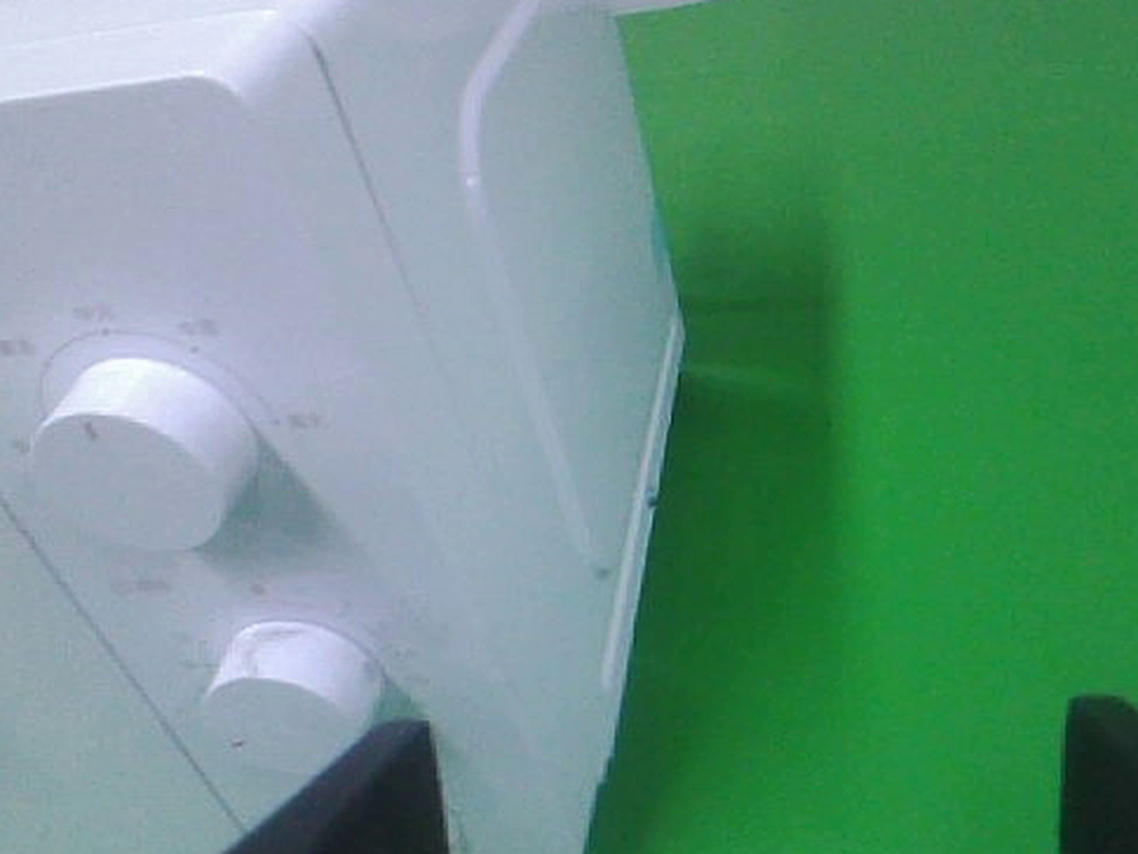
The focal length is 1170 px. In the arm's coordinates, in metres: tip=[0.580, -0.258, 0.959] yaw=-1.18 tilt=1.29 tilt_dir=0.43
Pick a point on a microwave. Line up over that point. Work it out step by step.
Microwave: pixel (332, 317)
Spot straight below the gripper: below the image
Error right in the image ≈ -0.071 m
Error up in the image ≈ 0.112 m
Image right, in the arm's axes = (cos(yaw), sin(yaw)) = (cos(-1.18), sin(-1.18)) = (0.381, -0.925)
Image up, in the arm's axes = (-sin(yaw), cos(yaw)) = (0.925, 0.381)
Move = error right × image right + error up × image up = -0.071 × (0.381, -0.925) + 0.112 × (0.925, 0.381) = (0.077, 0.108) m
Target = tip + move = (0.580, -0.258) + (0.077, 0.108) = (0.657, -0.150) m
Length of the move = √(0.077² + 0.108²) = 0.133 m
Already lined up (within 0.02 m)? 0.133 ≥ 0.02, so no
